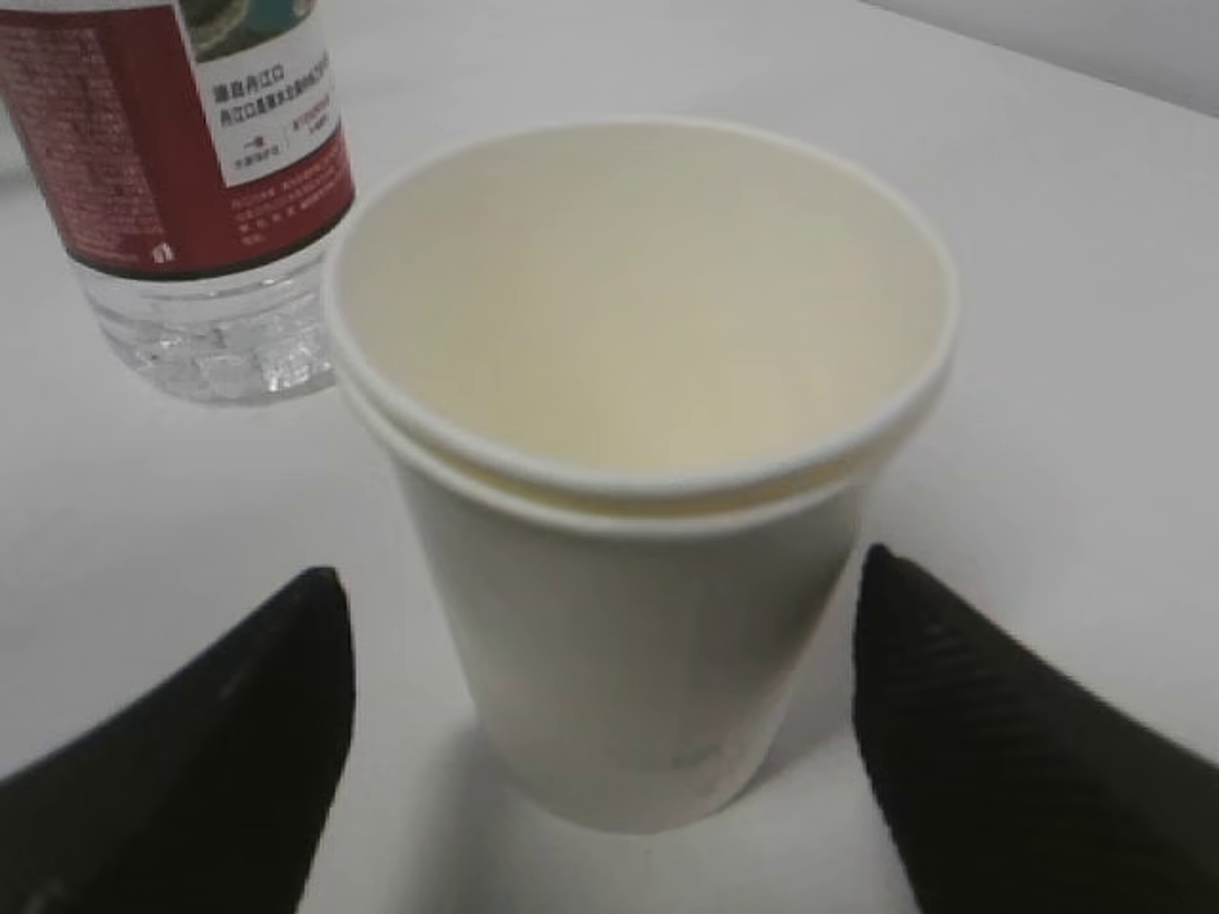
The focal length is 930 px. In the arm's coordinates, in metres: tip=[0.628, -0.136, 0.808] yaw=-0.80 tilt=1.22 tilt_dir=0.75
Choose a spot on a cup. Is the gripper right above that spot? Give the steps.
Cup: at (640, 351)
Going straight down, the gripper lands at: (588, 767)
Offset right in the image ≈ 0.006 m
Offset up in the image ≈ 0.043 m
Image right, in the arm's axes = (cos(yaw), sin(yaw)) = (cos(-0.80), sin(-0.80)) = (0.697, -0.717)
Image up, in the arm's axes = (-sin(yaw), cos(yaw)) = (0.717, 0.697)
Move = offset right * image right + offset up * image up = 0.006 * (0.697, -0.717) + 0.043 * (0.717, 0.697) = (0.035, 0.026) m
Target = tip + move = (0.628, -0.136) + (0.035, 0.026) = (0.663, -0.110) m
Distance to move = sqrt(0.035^2 + 0.026^2) = 0.044 m
Lined up (within 0.02 m)? 0.044 >= 0.02, so no
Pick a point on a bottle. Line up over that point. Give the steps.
Bottle: at (179, 128)
Going straight down, the gripper lands at: (588, 767)
Offset right in the image ≈ -0.078 m
Offset up in the image ≈ 0.095 m
Image right, in the arm's axes = (cos(yaw), sin(yaw)) = (cos(-0.80), sin(-0.80)) = (0.697, -0.717)
Image up, in the arm's axes = (-sin(yaw), cos(yaw)) = (0.717, 0.697)
Move = offset right * image right + offset up * image up = -0.078 * (0.697, -0.717) + 0.095 * (0.717, 0.697) = (0.014, 0.122) m
Target = tip + move = (0.628, -0.136) + (0.014, 0.122) = (0.642, -0.014) m
Distance to move = sqrt(0.014^2 + 0.122^2) = 0.123 m
Lined up already (within 0.02 m)? 0.123 >= 0.02, so no
